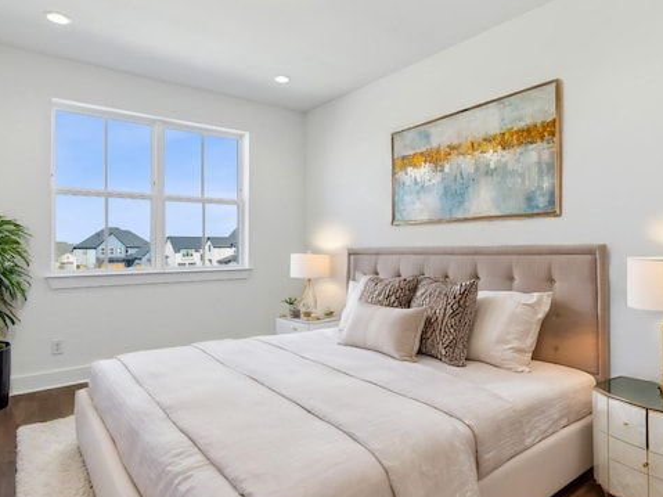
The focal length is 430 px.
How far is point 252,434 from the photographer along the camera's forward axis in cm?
145

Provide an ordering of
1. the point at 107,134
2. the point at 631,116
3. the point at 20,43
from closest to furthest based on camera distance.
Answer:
the point at 631,116
the point at 20,43
the point at 107,134

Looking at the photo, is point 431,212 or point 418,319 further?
point 431,212

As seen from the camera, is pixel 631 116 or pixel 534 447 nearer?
pixel 534 447

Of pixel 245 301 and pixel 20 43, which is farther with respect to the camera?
pixel 245 301

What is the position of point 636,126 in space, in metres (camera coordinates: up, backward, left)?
(0.65, -2.35, -1.63)

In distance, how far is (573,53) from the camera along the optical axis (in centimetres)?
259

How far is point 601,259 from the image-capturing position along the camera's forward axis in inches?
94.8

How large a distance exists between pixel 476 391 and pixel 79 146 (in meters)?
3.69

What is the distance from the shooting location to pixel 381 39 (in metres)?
3.19

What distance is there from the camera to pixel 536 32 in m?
2.77

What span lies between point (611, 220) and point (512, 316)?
2.49 feet

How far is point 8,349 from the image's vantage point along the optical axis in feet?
10.2

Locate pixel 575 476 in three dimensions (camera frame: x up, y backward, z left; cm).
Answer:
(-109, -208, -116)

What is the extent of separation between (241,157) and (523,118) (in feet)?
9.41

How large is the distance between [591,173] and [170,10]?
2.77m

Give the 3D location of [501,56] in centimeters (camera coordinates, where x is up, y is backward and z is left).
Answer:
(130, -295, -115)

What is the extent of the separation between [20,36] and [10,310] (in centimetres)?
205

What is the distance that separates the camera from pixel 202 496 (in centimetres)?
117

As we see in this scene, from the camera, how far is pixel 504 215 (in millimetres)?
2909

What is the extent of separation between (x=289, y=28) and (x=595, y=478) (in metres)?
3.19

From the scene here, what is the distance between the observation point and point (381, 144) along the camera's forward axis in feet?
12.8

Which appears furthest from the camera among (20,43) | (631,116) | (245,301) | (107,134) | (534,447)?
(245,301)
